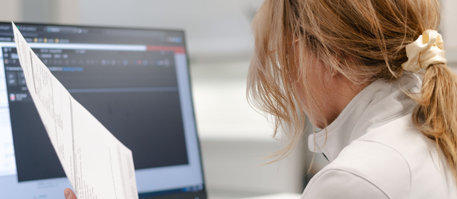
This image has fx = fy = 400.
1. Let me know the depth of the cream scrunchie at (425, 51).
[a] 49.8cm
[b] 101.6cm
a
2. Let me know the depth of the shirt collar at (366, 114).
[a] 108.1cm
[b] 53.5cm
b
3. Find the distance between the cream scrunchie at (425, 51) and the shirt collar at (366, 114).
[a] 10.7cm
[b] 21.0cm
a
